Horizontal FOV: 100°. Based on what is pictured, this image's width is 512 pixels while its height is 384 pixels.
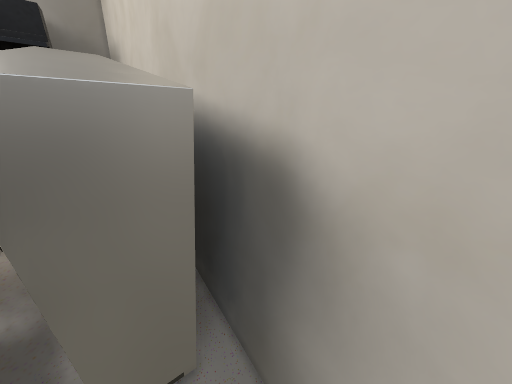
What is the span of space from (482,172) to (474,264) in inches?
4.73

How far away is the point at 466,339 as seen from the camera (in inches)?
11.83

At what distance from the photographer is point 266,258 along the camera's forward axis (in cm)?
66.4

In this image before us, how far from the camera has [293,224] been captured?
1.756ft

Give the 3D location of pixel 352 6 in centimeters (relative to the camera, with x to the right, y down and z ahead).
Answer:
(14.8, -28.5, 32.9)

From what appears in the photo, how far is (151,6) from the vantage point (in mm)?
1006

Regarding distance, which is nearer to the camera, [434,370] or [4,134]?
[4,134]

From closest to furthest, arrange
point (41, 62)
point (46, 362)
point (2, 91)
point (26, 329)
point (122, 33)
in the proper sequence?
point (2, 91) < point (41, 62) < point (46, 362) < point (26, 329) < point (122, 33)

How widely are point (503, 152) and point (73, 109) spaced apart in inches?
21.01

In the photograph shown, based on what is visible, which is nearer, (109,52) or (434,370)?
(434,370)

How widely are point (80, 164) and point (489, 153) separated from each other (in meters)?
0.544

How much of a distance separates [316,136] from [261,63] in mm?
237

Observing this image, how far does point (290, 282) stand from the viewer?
593 mm

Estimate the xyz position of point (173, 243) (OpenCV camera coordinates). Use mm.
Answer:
(-196, 122, 507)

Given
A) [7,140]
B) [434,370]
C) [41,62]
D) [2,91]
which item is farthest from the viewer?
[41,62]

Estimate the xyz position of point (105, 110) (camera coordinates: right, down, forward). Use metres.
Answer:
(-0.221, -0.120, 0.315)

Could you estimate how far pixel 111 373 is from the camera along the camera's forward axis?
1.932ft

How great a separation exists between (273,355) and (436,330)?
0.602 metres

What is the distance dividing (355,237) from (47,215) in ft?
1.706

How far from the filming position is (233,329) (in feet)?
3.332

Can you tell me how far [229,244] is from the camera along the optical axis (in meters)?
0.858

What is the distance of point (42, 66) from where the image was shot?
0.357m

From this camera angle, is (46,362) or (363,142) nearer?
(363,142)
